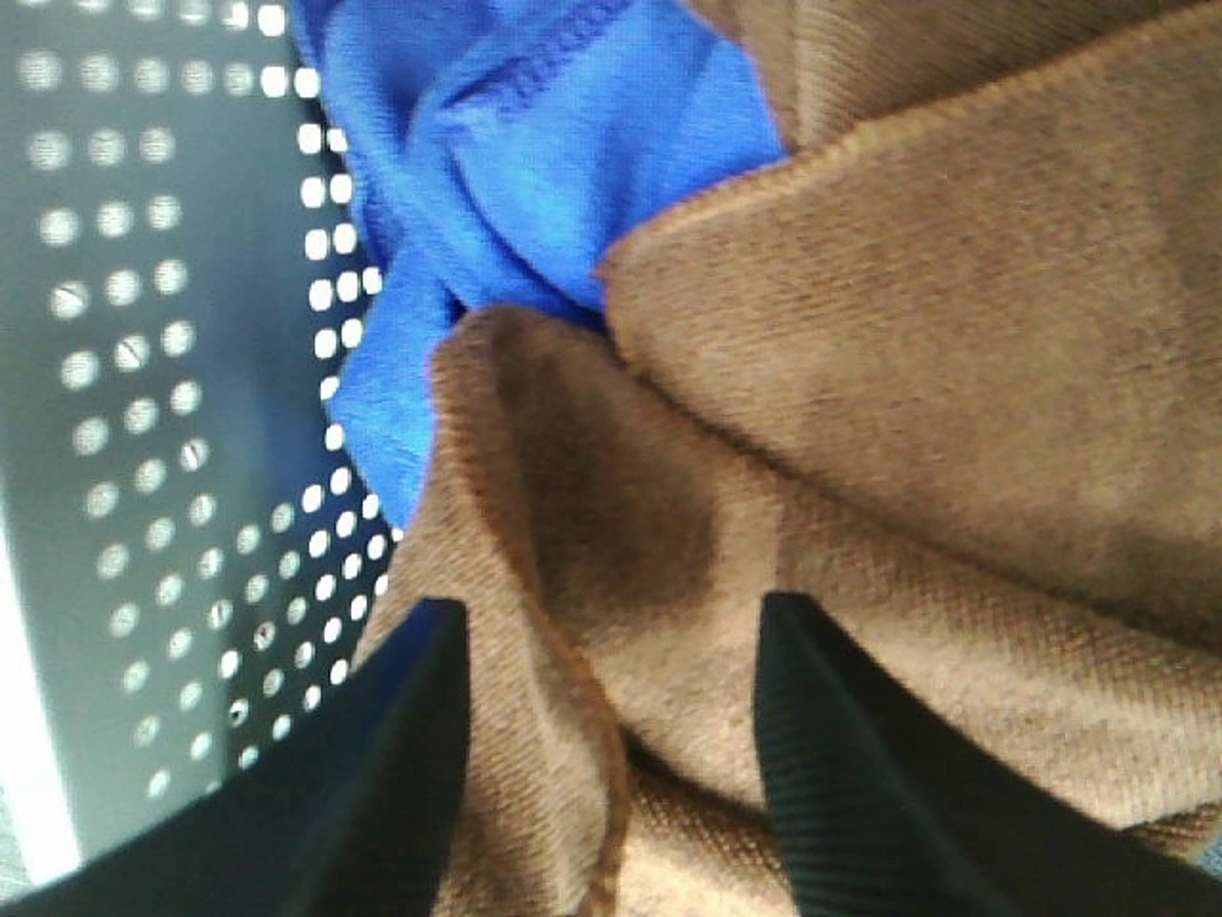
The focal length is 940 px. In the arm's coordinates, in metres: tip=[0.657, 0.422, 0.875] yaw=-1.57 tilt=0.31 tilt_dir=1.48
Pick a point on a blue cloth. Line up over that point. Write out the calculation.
Blue cloth: at (520, 132)
Where the gripper would land: (610, 657)
Error right in the picture ~ -0.028 m
Error up in the picture ~ 0.063 m
Picture right, in the arm's axes = (cos(yaw), sin(yaw)) = (cos(-1.57), sin(-1.57)) = (0.001, -1.000)
Picture up, in the arm's axes = (-sin(yaw), cos(yaw)) = (1.000, 0.001)
Move = error right * picture right + error up * picture up = -0.028 * (0.001, -1.000) + 0.063 * (1.000, 0.001) = (0.063, 0.028) m
Goal = tip + move = (0.657, 0.422) + (0.063, 0.028) = (0.720, 0.450) m
Distance to move = sqrt(0.063**2 + 0.028**2) = 0.069 m
Lined up to begin with (within 0.02 m)? 0.069 >= 0.02, so no
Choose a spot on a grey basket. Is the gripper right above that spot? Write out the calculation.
Grey basket: at (197, 543)
Where the gripper would land: (610, 657)
Error right in the picture ~ -0.080 m
Error up in the picture ~ -0.007 m (measured parallel to the ground, though from here the point appears above the landing spot)
Picture right, in the arm's axes = (cos(yaw), sin(yaw)) = (cos(-1.57), sin(-1.57)) = (0.001, -1.000)
Picture up, in the arm's axes = (-sin(yaw), cos(yaw)) = (1.000, 0.001)
Move = error right * picture right + error up * picture up = -0.080 * (0.001, -1.000) + (-0.007) * (1.000, 0.001) = (-0.007, 0.080) m
Goal = tip + move = (0.657, 0.422) + (-0.007, 0.080) = (0.650, 0.502) m
Distance to move = sqrt((-0.007)**2 + 0.080**2) = 0.080 m
Lined up (within 0.02 m)? 0.080 >= 0.02, so no
